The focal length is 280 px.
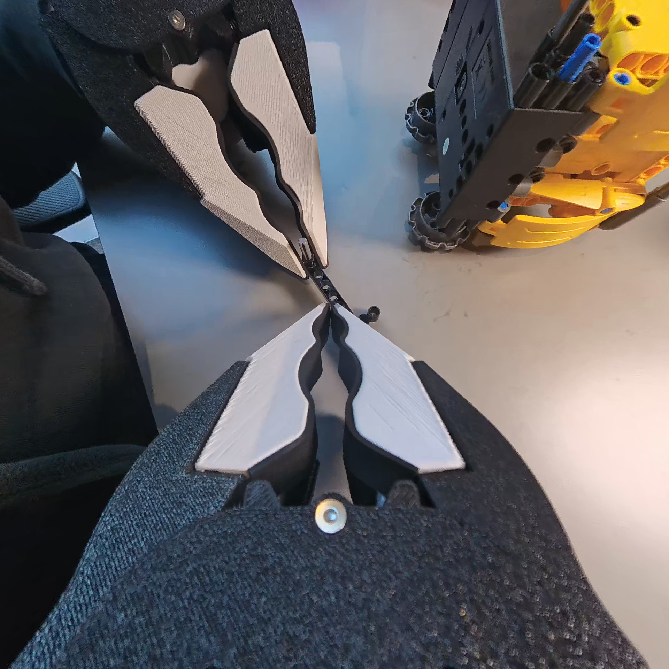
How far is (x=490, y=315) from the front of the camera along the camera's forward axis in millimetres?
169

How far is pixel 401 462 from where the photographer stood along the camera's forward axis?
6.5cm

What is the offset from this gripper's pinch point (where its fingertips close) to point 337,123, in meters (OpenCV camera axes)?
(0.002, -0.150, 0.066)

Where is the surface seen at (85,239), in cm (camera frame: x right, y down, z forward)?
(-27.7, -10.5, 31.2)

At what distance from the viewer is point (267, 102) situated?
12.6 cm

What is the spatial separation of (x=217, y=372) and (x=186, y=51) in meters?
0.150

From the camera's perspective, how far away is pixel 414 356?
0.536ft

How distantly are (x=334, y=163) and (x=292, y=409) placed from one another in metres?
0.196

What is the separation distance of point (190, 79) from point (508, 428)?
0.776 ft

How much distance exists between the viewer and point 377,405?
7.9cm

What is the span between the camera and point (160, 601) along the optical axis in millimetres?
42

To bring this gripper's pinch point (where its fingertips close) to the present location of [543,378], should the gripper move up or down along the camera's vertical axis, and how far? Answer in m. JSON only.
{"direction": "down", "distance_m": 0.039}

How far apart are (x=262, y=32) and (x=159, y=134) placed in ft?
0.200

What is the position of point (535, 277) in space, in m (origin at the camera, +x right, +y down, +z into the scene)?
(0.126, -0.036, 0.176)

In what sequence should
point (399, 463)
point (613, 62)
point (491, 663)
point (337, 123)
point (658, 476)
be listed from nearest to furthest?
point (491, 663), point (399, 463), point (613, 62), point (658, 476), point (337, 123)

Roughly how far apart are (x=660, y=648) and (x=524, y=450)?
0.295 feet

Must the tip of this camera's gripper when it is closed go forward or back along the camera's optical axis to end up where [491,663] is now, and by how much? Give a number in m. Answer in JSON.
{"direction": "back", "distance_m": 0.116}

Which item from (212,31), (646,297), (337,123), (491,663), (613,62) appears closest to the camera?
(491,663)

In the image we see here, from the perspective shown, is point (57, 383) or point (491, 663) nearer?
point (491, 663)

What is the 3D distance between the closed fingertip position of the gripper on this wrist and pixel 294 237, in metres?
0.068

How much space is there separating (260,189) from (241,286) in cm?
7.7

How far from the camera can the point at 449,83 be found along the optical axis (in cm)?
14.1

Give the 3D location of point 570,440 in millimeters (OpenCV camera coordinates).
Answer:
(124, 56, 148)

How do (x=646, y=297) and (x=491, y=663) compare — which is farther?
(x=646, y=297)

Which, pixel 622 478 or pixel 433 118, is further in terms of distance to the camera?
pixel 433 118

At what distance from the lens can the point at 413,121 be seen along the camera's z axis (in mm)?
193

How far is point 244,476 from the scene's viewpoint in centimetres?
6.3
